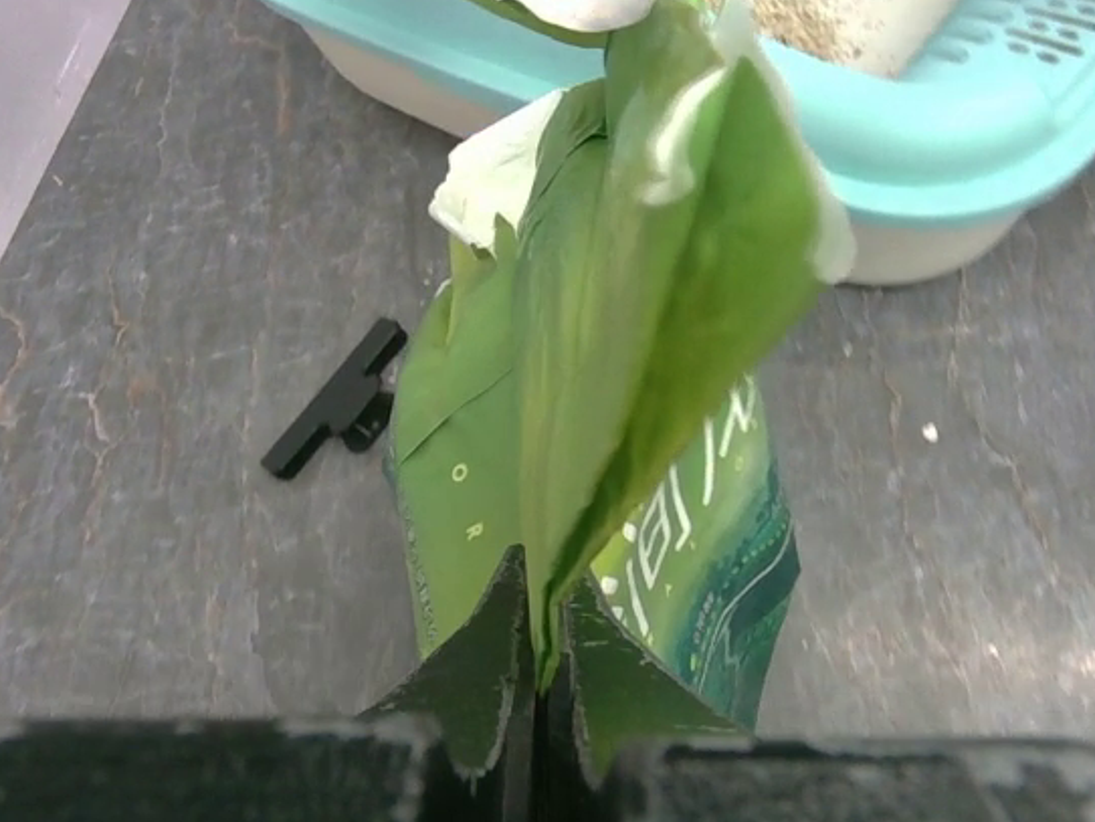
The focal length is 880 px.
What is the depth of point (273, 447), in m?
0.445
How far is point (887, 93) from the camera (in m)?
0.326
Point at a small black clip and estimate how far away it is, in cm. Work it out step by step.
Position in the image: (340, 398)
Edges: (322, 388), (378, 435)
Size in pixels = √((378 − 322)² + (435 − 388)²) = 73 px
Physical size ≈ 3.9 cm
Depth = focal length × physical size ÷ size in pixels = 880 × 3.9 ÷ 73 = 47.0 cm
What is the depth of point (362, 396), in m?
0.438
